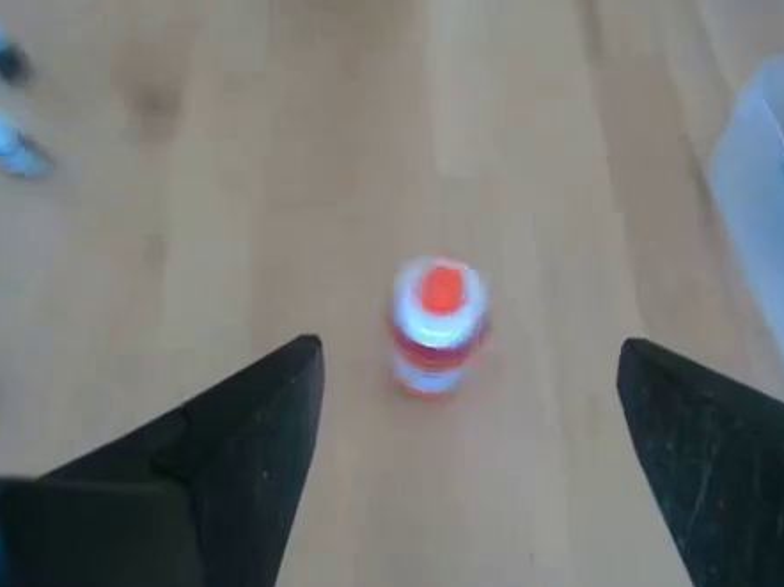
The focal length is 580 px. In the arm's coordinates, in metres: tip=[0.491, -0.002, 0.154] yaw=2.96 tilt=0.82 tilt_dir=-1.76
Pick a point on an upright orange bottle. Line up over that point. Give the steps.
Upright orange bottle: at (435, 323)
Going straight down, the gripper lands at: (440, 475)
Error right in the image ≈ -0.005 m
Error up in the image ≈ 0.035 m
Image right, in the arm's axes = (cos(yaw), sin(yaw)) = (cos(2.96), sin(2.96)) = (-0.984, 0.181)
Image up, in the arm's axes = (-sin(yaw), cos(yaw)) = (-0.181, -0.984)
Move = error right × image right + error up × image up = -0.005 × (-0.984, 0.181) + 0.035 × (-0.181, -0.984) = (-0.001, -0.035) m
Goal = tip + move = (0.491, -0.002) + (-0.001, -0.035) = (0.490, -0.037) m
Distance to move = √((-0.001)² + (-0.035)²) = 0.035 m
Lined up already (within 0.02 m)? 0.035 ≥ 0.02, so no
